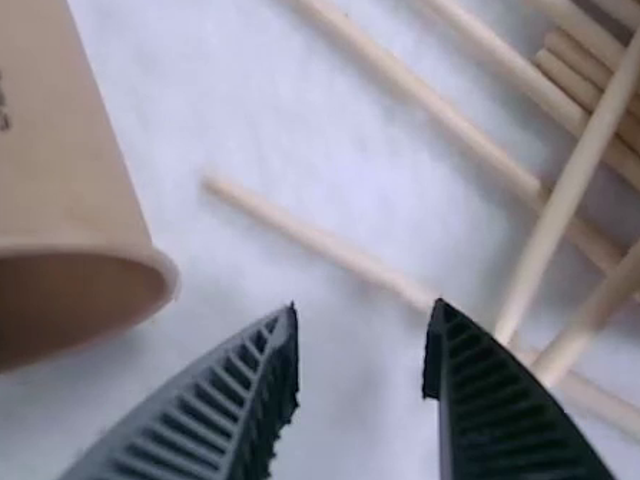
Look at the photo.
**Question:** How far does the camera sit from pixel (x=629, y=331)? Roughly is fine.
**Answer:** around 14 cm

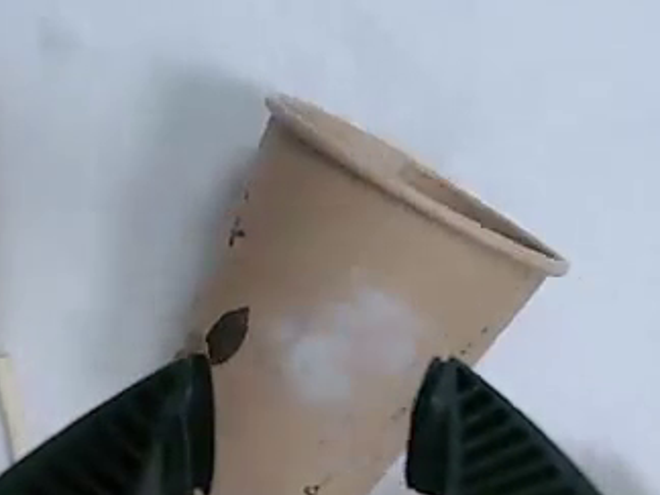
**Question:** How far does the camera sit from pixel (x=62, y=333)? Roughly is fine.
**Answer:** around 25 cm

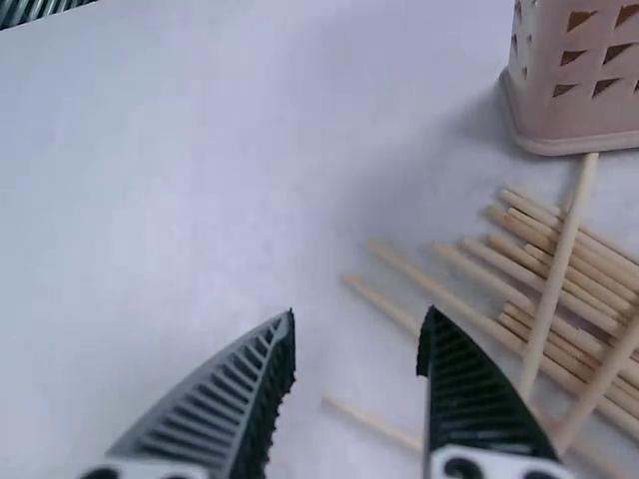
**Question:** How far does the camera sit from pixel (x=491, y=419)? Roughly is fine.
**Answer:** around 9 cm

